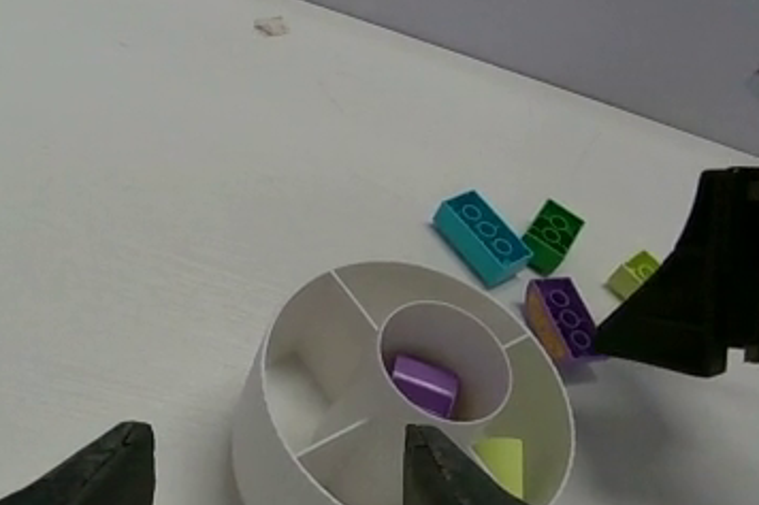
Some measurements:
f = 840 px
Tell me the along-axis distance from the gripper's tips to the white divided bowl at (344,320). Roughly is fine. approx. 7 in
Where is the white divided bowl left-right relative to the gripper fingers, and how far? Roughly is fine. right 1 in
Please say whether the purple lego at (557,314) lies to the right of the robot's hand. yes
In the direction the fingers point, how far is the purple lego at (557,314) ahead of the jaws? Roughly is fine. approx. 11 in
